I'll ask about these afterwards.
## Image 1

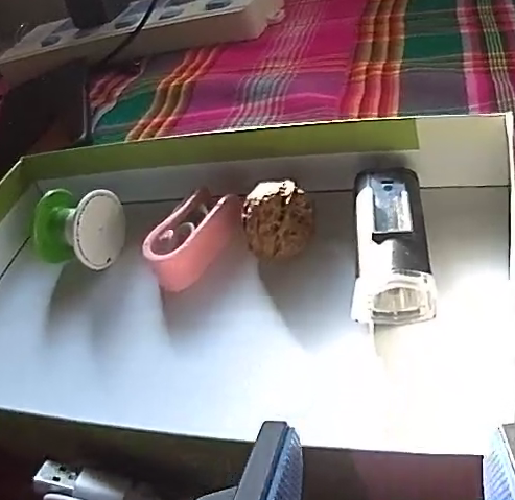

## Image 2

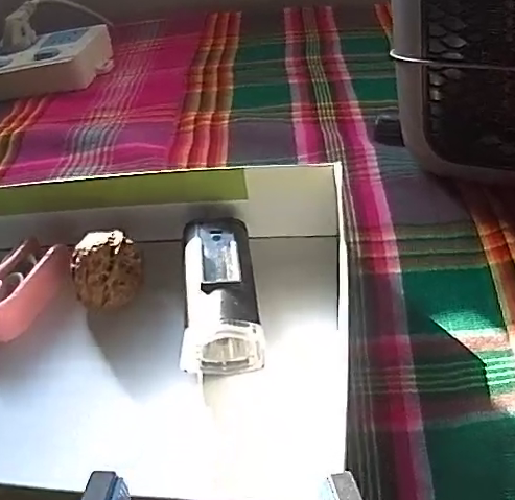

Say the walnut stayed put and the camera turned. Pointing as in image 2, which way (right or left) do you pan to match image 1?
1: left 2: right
1
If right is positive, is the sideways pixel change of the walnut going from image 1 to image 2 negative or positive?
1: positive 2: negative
2
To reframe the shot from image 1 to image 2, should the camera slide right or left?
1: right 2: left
1
